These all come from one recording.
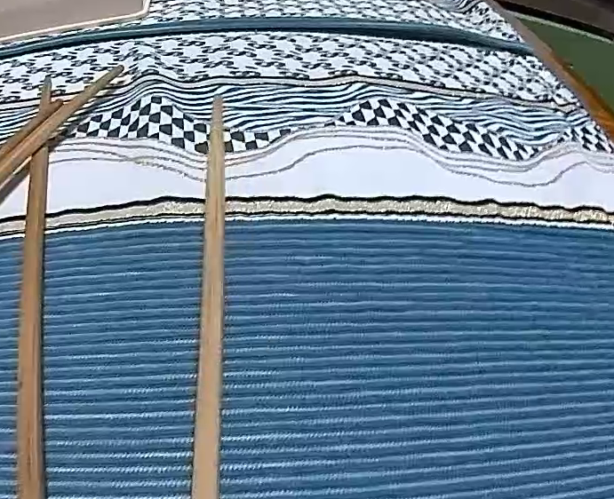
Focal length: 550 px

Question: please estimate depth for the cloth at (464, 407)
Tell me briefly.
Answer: About 5.9 in.

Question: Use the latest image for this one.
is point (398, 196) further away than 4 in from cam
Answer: yes

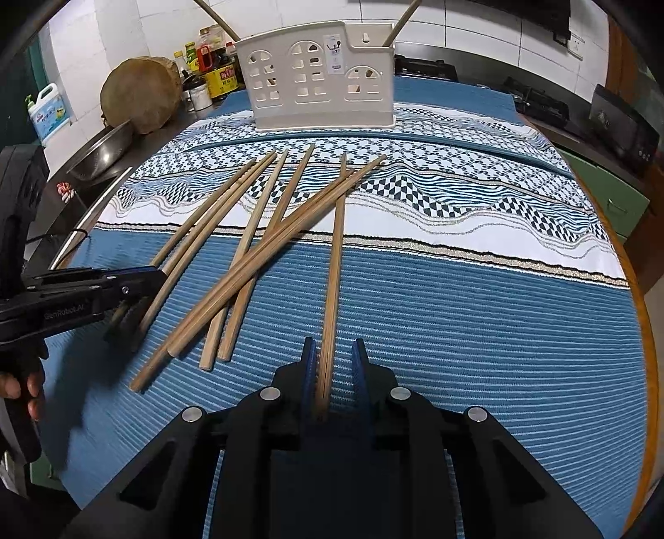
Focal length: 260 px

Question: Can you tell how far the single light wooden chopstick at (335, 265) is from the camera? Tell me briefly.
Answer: About 6.2 in from the camera.

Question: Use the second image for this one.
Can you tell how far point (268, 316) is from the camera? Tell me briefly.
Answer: Approximately 5.8 in.

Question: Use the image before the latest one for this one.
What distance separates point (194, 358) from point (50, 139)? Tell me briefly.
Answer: Around 5.3 in.

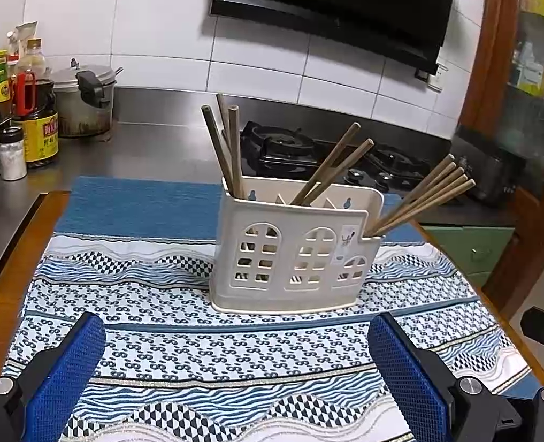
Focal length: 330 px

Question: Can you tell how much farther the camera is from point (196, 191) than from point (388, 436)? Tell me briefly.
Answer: Something like 12.4 in.

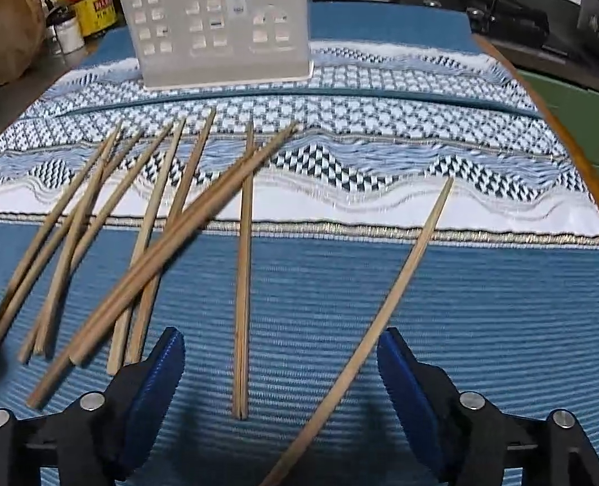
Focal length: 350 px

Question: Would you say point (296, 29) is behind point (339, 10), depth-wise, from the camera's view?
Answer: no

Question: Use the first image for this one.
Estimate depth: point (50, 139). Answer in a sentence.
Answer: I'd say 8.8 in.

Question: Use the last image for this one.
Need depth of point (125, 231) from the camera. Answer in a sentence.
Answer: I'd estimate 8.6 in.

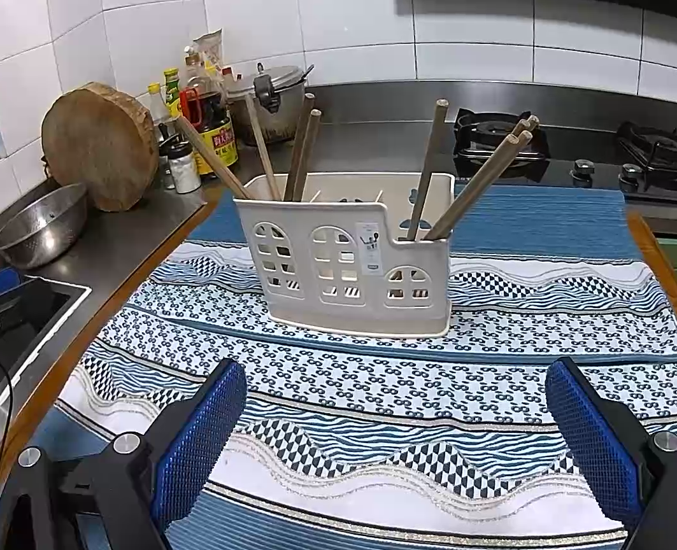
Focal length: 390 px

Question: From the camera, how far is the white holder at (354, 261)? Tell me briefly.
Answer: About 13.2 in from the camera.

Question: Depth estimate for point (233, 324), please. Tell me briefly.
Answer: Roughly 16.7 in from the viewpoint.

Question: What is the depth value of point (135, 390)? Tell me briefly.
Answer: About 14.6 in.

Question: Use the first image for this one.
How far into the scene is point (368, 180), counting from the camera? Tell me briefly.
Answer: 8.6 in or so.

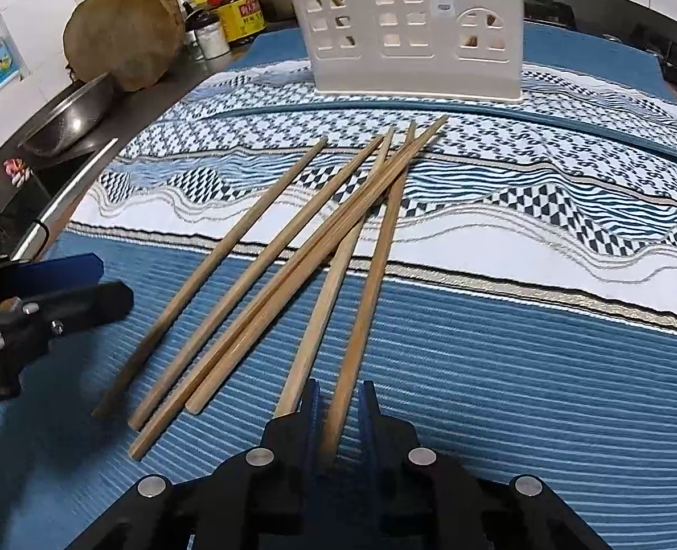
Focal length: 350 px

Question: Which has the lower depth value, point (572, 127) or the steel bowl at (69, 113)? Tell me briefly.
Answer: Point (572, 127), it seems.

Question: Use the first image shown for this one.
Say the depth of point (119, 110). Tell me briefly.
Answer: Somewhere near 9.6 in.

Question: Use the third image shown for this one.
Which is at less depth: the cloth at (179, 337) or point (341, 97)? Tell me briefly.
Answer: The cloth at (179, 337), I think.

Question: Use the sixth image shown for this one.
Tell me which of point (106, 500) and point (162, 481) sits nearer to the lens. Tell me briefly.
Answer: Should be point (162, 481).

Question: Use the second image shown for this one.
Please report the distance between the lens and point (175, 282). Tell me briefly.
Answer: Depth: 6.7 in.

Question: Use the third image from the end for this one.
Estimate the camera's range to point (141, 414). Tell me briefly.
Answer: About 2.9 in.

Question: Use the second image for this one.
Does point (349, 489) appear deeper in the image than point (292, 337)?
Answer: no

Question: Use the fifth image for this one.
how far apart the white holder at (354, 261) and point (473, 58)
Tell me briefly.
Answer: About 34.6 in, straight-line.

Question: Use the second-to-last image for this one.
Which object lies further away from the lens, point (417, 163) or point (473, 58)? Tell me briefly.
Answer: Farther: point (473, 58)

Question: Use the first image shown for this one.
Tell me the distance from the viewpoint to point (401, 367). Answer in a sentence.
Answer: It's 6.2 in away.

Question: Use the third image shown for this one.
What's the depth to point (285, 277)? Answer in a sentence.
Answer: The camera is 14.1 in from point (285, 277).

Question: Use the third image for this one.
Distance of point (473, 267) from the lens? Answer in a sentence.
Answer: The depth is 43.0 in.

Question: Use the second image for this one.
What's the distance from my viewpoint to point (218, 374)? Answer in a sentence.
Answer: It's 5.1 in away.

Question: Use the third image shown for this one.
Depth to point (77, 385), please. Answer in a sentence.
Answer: I'd estimate 2.9 in.

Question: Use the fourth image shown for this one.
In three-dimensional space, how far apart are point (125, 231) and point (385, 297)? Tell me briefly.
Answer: Looks like 6.9 in.

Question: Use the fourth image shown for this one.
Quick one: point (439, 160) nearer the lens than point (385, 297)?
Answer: no

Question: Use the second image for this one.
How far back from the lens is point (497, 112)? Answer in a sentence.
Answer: I'd estimate 12.4 in.

